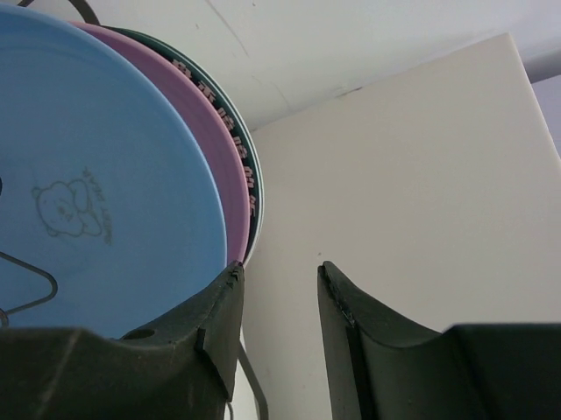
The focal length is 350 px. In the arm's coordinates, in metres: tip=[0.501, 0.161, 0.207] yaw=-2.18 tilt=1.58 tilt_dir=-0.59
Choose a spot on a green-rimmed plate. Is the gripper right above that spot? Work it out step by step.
Green-rimmed plate: pixel (252, 189)
Spot straight below the gripper: (76, 317)
Gap right in the picture ≈ 0.009 m
Gap up in the picture ≈ 0.067 m
Picture right, in the arm's axes = (cos(yaw), sin(yaw)) = (cos(-2.18), sin(-2.18)) = (-0.572, -0.820)
Picture up, in the arm's axes = (-sin(yaw), cos(yaw)) = (0.820, -0.572)
Move = gap right · picture right + gap up · picture up = 0.009 · (-0.572, -0.820) + 0.067 · (0.820, -0.572) = (0.050, -0.046) m
Target = tip + move = (0.501, 0.161) + (0.050, -0.046) = (0.551, 0.115) m
Length of the move = √(0.050² + (-0.046)²) = 0.068 m
Lined up (within 0.02 m)? 0.068 ≥ 0.02, so no
